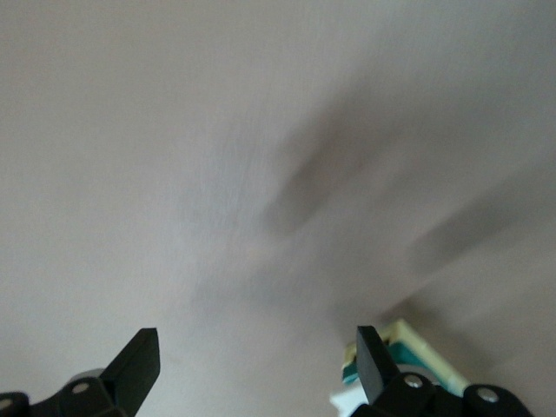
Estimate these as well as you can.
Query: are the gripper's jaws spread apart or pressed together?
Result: spread apart
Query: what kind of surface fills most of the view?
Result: a plain, pale greyish surface with shadows on it
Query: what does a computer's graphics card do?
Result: it processes and renders images so they can be shown on a screen.
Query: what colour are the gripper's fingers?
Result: the gripper's fingers are black.
Query: Estimate how far from the lens pixel (308, 355) is. I need it in cm. A rough figure will do. Tell me briefly.
Result: Depth: 23 cm.
Query: Range to the spot at (407, 347) in cm? A rough figure will do. Tell me briefly.
Result: The camera is 18 cm from the spot at (407, 347).
